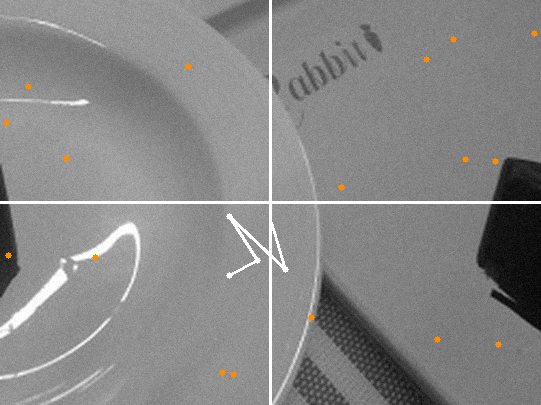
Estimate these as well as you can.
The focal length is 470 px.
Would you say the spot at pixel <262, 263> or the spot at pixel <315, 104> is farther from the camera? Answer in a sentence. The spot at pixel <315, 104> is further.
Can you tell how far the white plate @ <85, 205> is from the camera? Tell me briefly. Looks like 16.4 cm.
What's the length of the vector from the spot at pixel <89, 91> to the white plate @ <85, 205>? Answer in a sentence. They're about 4.8 cm apart.
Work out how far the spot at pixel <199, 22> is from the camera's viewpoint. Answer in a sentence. The camera is 18.5 cm from the spot at pixel <199, 22>.
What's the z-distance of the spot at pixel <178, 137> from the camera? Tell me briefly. 17.4 cm, roughly.
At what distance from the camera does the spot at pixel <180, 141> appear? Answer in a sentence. The camera is 17.4 cm from the spot at pixel <180, 141>.
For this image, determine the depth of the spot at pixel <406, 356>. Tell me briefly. 17.2 cm from the camera.
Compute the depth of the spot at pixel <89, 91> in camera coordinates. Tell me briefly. Estimated at 18.0 cm.
